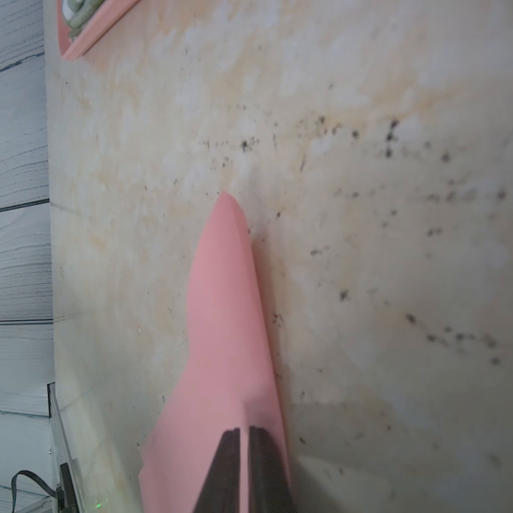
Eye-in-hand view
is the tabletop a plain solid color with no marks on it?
no, it's beige with dark specks and tan blotches.

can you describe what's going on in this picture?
a smooth pink object with a tapered, rounded tip sits on a beige, stone-look surface with dark speckles, and dark gripper fingers poke in from the bottom edge. part of a pink container holding something greenish shows at the top left. pale wood-look planks run down the left side, with some dark gear and a cable at the bottom left.

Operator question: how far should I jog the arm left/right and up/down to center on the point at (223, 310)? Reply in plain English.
Adjust 9 millimeters left and 32 millimeters up.

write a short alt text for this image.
close-up of a pink tapered object on a speckled beige surface, with dark gripper tips at the bottom edge.

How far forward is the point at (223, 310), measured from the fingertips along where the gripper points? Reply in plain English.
22 millimeters forward.

